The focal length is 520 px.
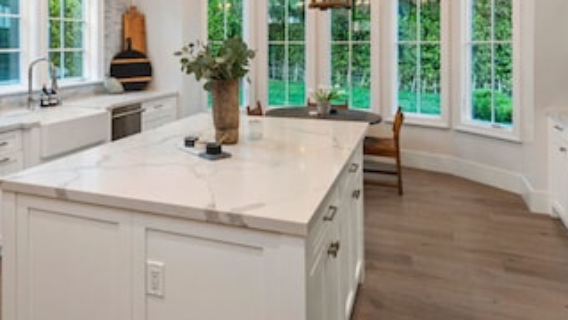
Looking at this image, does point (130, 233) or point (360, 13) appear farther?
point (360, 13)

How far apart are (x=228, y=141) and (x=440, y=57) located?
4151 millimetres

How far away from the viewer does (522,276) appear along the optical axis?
352 cm

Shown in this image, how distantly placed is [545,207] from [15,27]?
194 inches

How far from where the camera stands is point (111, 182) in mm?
1876

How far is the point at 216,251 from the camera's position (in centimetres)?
165

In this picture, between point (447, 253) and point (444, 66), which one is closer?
point (447, 253)

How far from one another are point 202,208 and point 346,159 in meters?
0.95

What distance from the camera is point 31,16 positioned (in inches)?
172

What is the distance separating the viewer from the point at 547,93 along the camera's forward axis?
4.70 metres

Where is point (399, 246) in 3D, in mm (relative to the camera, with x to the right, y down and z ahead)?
(825, 615, 3951)

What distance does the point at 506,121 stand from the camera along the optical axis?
5.62 metres

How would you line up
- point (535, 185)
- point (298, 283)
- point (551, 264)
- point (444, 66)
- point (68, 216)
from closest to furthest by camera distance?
point (298, 283)
point (68, 216)
point (551, 264)
point (535, 185)
point (444, 66)

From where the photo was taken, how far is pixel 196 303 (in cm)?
170

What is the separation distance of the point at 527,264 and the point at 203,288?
2.78 metres

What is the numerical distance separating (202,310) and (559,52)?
4198 millimetres

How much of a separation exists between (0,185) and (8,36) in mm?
2976

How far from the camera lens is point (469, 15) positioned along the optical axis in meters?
5.82

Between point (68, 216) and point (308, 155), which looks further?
point (308, 155)

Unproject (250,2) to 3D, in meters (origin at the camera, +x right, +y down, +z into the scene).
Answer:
(-0.45, -2.02, 6.44)

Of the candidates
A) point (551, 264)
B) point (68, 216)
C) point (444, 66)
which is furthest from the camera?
point (444, 66)

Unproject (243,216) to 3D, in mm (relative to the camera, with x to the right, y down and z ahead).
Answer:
(-129, 164, 1564)

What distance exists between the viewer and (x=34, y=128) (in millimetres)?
3528
